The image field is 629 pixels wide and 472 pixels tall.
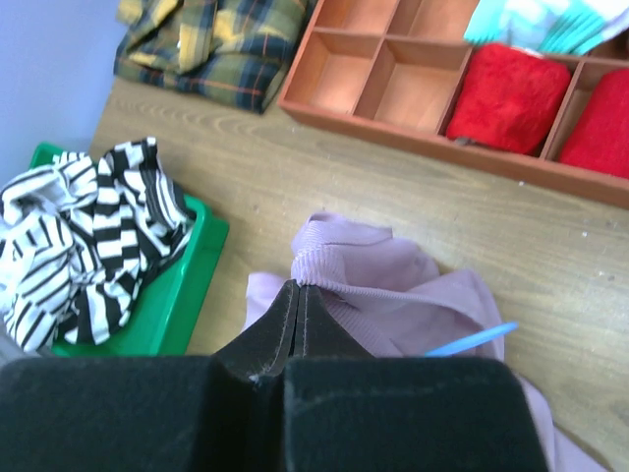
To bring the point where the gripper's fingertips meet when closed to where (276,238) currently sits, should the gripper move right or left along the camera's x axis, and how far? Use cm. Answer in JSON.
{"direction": "left", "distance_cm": 4.0}

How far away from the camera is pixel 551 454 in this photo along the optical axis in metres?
0.279

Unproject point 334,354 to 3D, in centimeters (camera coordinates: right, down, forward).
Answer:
(0.4, 2.4, 7.8)

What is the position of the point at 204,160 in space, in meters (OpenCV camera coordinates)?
(-0.147, -0.101, 0.505)

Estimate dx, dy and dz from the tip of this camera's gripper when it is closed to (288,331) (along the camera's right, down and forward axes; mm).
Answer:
(-1, 3, -56)

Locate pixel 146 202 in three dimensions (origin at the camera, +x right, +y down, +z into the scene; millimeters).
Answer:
(-191, -41, 432)

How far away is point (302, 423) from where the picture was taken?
0.101ft

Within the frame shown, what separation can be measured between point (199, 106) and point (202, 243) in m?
0.215

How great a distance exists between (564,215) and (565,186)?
2.8 centimetres

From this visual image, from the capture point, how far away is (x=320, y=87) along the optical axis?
0.437 meters

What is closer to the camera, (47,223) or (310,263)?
(310,263)

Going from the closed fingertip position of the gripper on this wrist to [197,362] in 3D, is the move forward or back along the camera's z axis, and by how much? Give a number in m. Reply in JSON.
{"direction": "back", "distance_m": 0.114}

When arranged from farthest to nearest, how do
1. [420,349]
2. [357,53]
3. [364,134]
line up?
[357,53]
[364,134]
[420,349]

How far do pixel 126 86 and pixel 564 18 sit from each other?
589 millimetres

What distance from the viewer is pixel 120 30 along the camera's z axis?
643 mm

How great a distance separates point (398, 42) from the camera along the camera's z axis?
363 mm

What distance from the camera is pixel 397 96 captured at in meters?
0.395

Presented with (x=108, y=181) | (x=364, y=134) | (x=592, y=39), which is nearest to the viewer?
(x=592, y=39)

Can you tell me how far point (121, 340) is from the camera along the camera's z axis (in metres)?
0.518

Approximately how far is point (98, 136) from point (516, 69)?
0.602 meters

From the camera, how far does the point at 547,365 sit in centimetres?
30.7

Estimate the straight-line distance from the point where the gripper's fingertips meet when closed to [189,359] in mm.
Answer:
115

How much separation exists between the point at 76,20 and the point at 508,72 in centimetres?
63.5

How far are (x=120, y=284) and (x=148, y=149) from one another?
0.172 metres

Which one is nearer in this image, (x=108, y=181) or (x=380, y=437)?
(x=380, y=437)

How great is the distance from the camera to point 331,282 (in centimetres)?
15.3

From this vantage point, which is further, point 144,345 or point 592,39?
point 144,345
